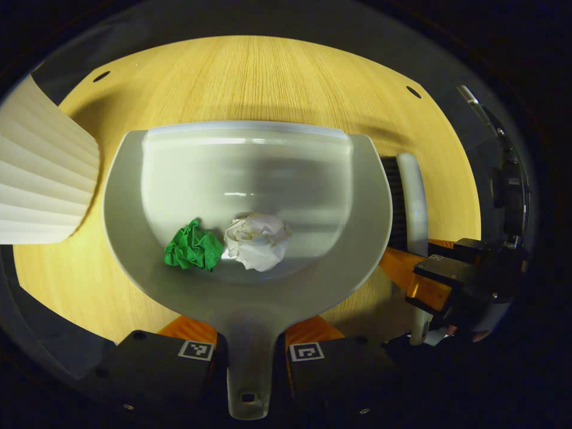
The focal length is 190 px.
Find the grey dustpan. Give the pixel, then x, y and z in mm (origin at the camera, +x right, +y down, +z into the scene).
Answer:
(249, 178), at (-31, -36, 161)

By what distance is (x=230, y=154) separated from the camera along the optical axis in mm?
155

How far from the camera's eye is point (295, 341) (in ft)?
0.258

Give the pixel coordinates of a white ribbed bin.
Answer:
[29, 185]

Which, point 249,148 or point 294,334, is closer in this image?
point 294,334

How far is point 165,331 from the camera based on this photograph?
7.0 centimetres

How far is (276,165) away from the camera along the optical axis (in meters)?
0.164

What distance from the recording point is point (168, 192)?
145mm

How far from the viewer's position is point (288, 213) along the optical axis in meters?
0.167

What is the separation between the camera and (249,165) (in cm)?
16.0

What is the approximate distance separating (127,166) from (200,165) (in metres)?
0.068

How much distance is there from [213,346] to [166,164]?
165 millimetres

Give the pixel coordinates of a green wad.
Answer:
(193, 247)

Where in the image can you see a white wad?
[257,241]

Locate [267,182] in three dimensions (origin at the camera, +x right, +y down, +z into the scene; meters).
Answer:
(-0.016, -0.032, 0.164)

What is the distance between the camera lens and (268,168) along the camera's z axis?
16.3cm

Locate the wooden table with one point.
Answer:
(255, 77)

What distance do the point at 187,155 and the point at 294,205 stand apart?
4.33 inches

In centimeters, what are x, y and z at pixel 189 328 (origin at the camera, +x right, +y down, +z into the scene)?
(-5.0, 7.3, 7.8)

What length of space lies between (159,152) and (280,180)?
0.118m

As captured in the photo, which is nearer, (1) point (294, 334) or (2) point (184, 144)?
(1) point (294, 334)

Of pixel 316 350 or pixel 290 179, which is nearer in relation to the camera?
pixel 316 350
